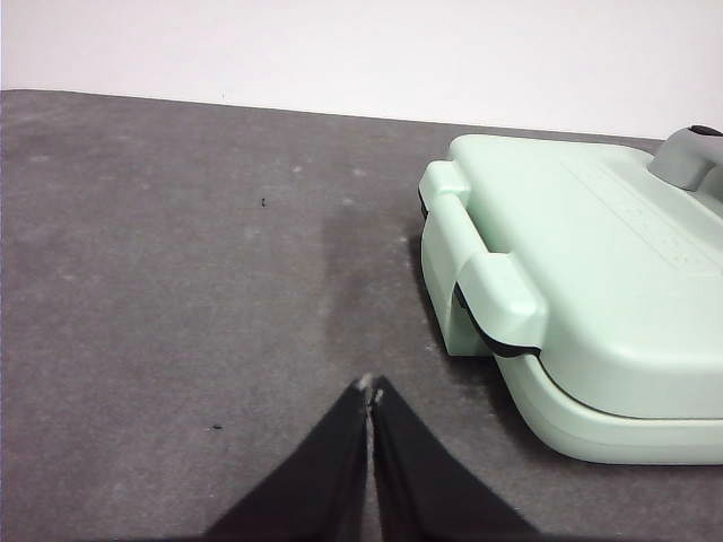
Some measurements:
[request] Is point (234, 302) more remote from the camera than point (541, 314)? True or false?
[reply] true
[request] how far apart point (643, 146) and point (234, 302)
(Unit: inches)
[reply] 23.9 inches
[request] Which one is more distant from the lens: point (347, 191) or point (643, 146)?
[reply] point (643, 146)
[request] I'd like the distance from the camera to point (606, 114). (Unit: inches)
[reply] 29.0 inches
[request] Is point (191, 379) nearer to the point the photo was taken from than point (438, 136)? True or false?
[reply] true
[request] Give the 3D distance separating point (347, 191) and point (606, 114). (Unit: inches)
[reply] 18.2 inches
